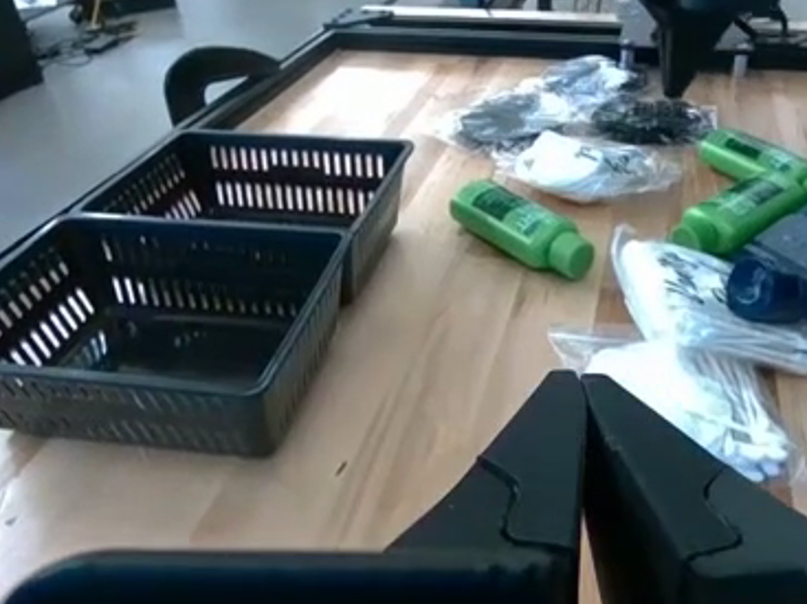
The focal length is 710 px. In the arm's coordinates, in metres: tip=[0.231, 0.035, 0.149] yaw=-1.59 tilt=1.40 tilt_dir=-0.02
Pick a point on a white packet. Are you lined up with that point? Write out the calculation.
White packet: pixel (669, 275)
Going straight down, the gripper lands: below the image
Offset right in the image ≈ 0.067 m
Offset up in the image ≈ 0.221 m
Image right, in the arm's axes = (cos(yaw), sin(yaw)) = (cos(-1.59), sin(-1.59)) = (-0.019, -1.000)
Image up, in the arm's axes = (-sin(yaw), cos(yaw)) = (1.000, -0.019)
Move = offset right × image right + offset up × image up = 0.067 × (-0.019, -1.000) + 0.221 × (1.000, -0.019) = (0.220, -0.071) m
Target = tip + move = (0.231, 0.035) + (0.220, -0.071) = (0.451, -0.036) m
Length of the move = √(0.220² + (-0.071)²) = 0.231 m
Lined up (within 0.02 m)? 0.231 ≥ 0.02, so no
